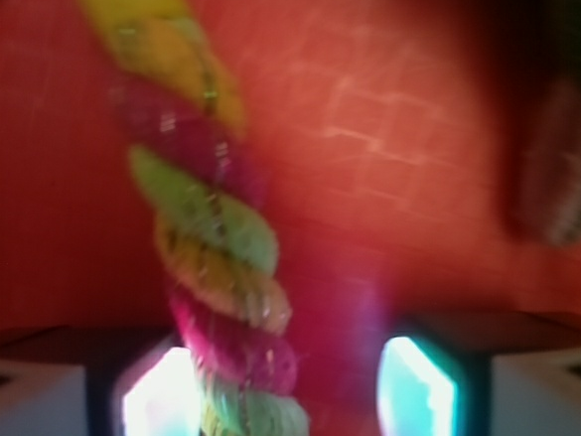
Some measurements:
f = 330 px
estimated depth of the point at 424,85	5.2 cm.
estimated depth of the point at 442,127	5.3 cm.
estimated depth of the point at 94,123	5.1 cm.
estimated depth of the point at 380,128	5.3 cm.
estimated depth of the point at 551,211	5.5 cm.
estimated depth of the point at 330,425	6.0 cm.
